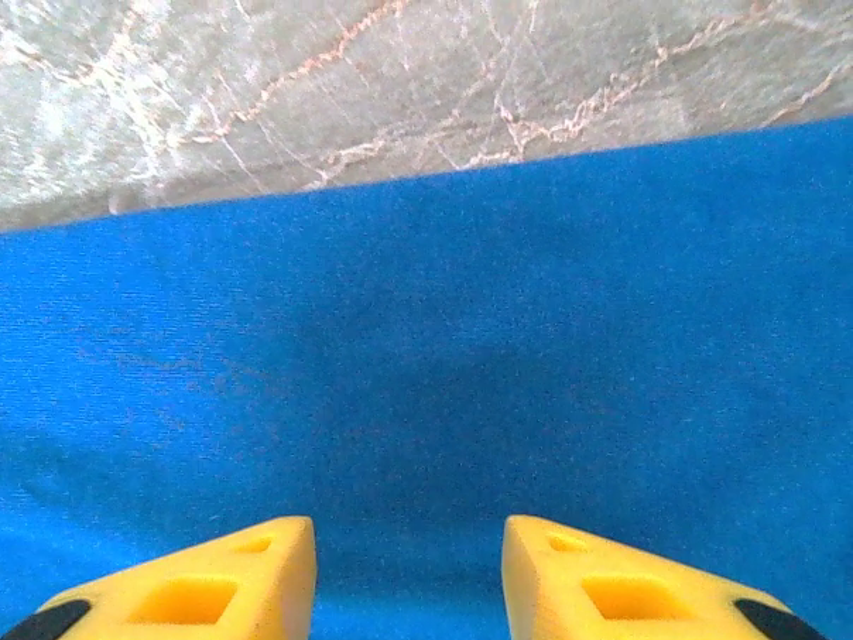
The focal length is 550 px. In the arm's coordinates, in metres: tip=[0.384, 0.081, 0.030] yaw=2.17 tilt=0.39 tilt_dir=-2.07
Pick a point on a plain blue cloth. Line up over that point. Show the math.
Plain blue cloth: at (600, 342)
Going straight down, the gripper lands at: (418, 518)
Gap right in the image ≈ 0.031 m
Gap up in the image ≈ 0.033 m
Image right, in the arm's axes = (cos(yaw), sin(yaw)) = (cos(2.17), sin(2.17)) = (-0.564, 0.826)
Image up, in the arm's axes = (-sin(yaw), cos(yaw)) = (-0.826, -0.564)
Move = gap right × image right + gap up × image up = 0.031 × (-0.564, 0.826) + 0.033 × (-0.826, -0.564) = (-0.045, 0.007) m
Goal = tip + move = (0.384, 0.081) + (-0.045, 0.007) = (0.339, 0.088) m
Distance to move = √((-0.045)² + 0.007²) = 0.046 m
Already lined up (within 0.02 m)? 0.046 ≥ 0.02, so no
